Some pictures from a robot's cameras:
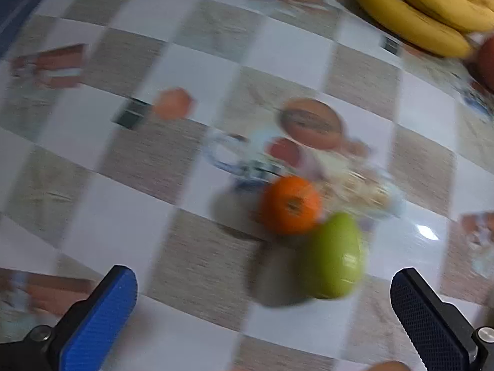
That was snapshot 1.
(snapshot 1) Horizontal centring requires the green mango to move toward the left.
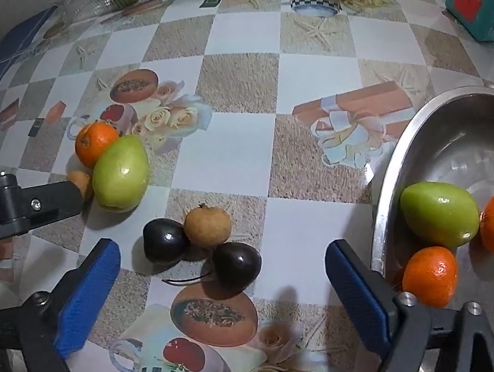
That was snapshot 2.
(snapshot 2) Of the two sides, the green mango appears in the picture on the right.
